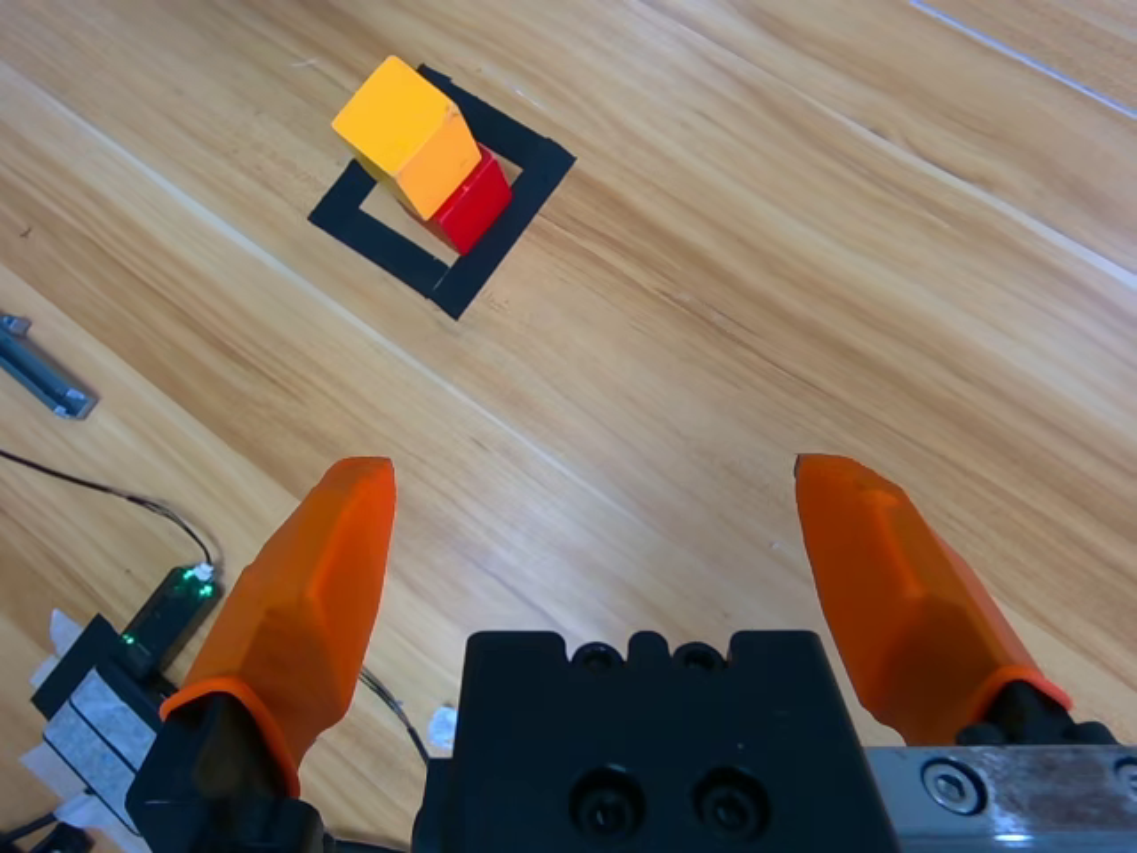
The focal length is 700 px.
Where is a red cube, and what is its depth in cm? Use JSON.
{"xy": [480, 199], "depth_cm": 32.7}
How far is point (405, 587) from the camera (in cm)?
33.6
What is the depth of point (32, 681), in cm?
35.4
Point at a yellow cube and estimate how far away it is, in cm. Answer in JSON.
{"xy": [409, 134], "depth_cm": 27.4}
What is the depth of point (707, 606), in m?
0.317
